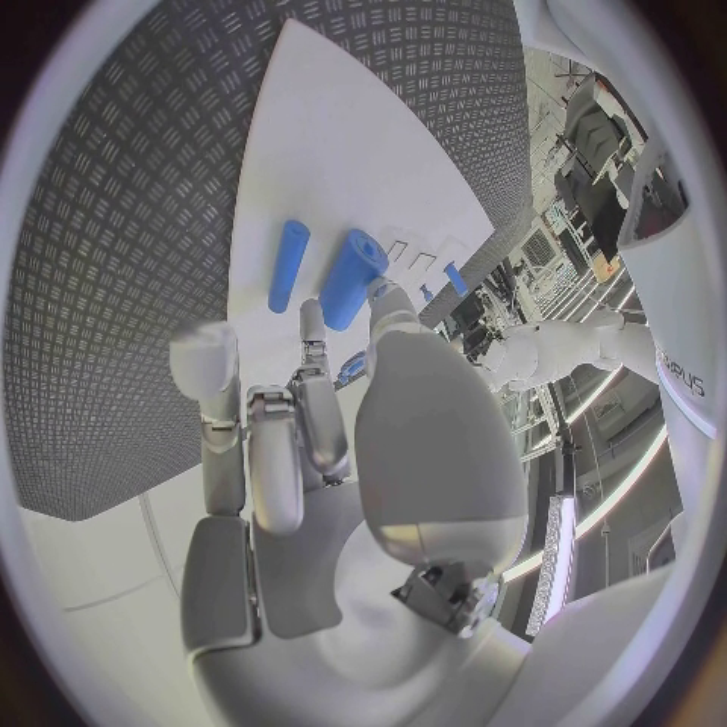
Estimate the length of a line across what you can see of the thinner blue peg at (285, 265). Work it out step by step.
Actual size ≈ 4.8 cm
Edges: (271, 310), (299, 222)
Size in pixels = sqrt((299 - 271)^2 + (310 - 222)^2) = 92 px
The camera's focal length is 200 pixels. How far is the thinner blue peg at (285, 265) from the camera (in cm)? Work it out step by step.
Depth = focal length * actual size / size in pixels = 200 * 4.8 / 92 = 10.4 cm
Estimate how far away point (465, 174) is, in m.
0.138
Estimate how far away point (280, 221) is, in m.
0.093
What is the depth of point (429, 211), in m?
0.155
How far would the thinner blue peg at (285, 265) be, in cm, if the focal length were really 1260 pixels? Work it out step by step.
Depth = focal length * actual size / size in pixels = 1260 * 4.8 / 92 = 65.7 cm
